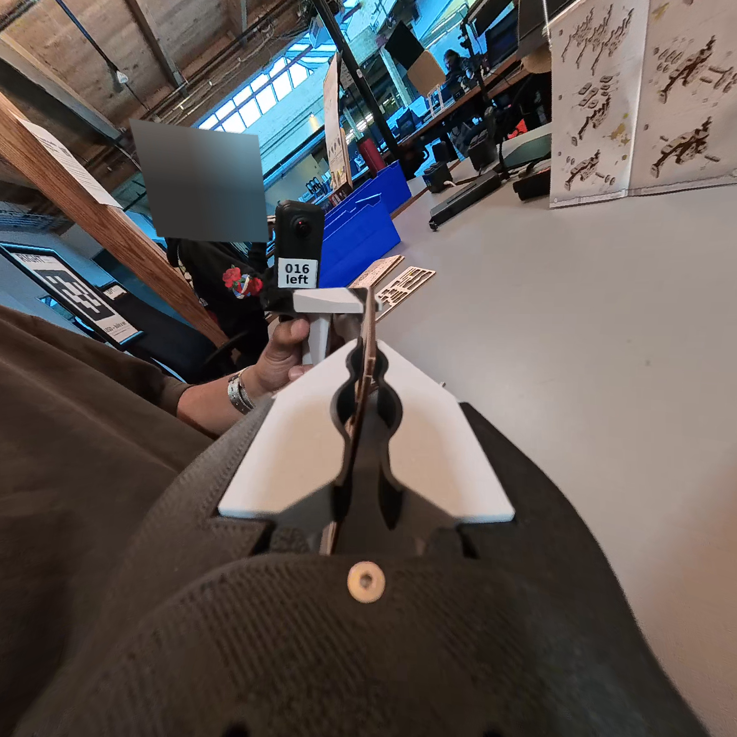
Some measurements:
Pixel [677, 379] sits 16.2cm from the camera.
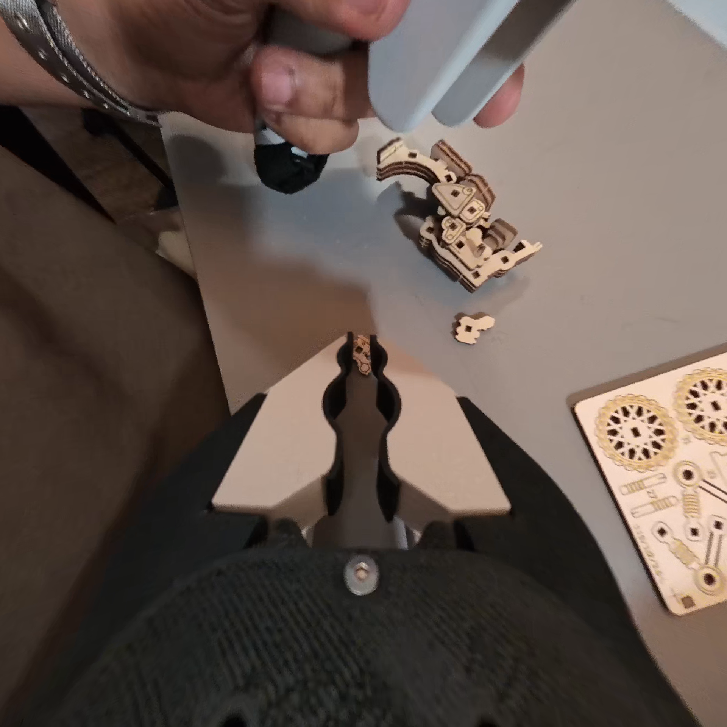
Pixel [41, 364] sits 13.3cm from the camera.
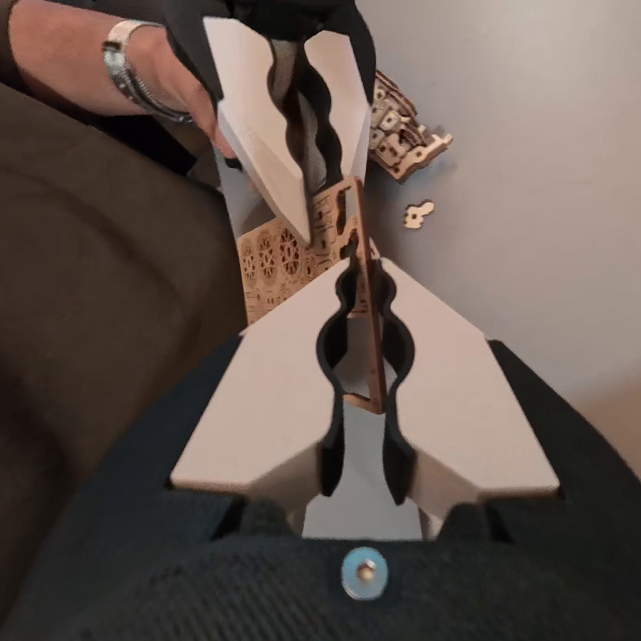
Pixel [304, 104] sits 19.6cm from the camera.
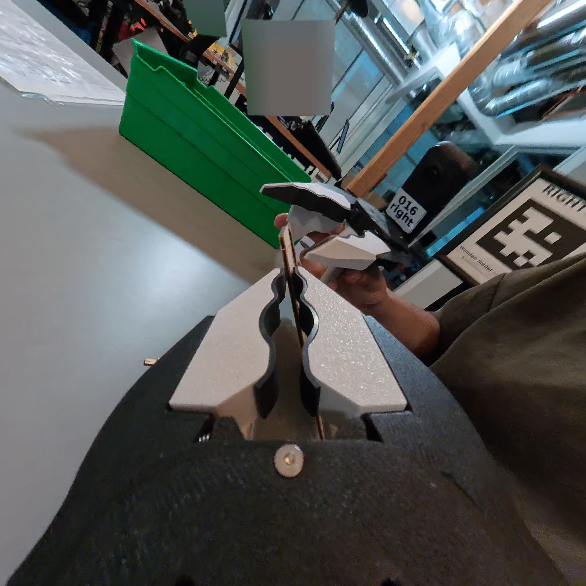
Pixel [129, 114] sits 31.0cm from the camera.
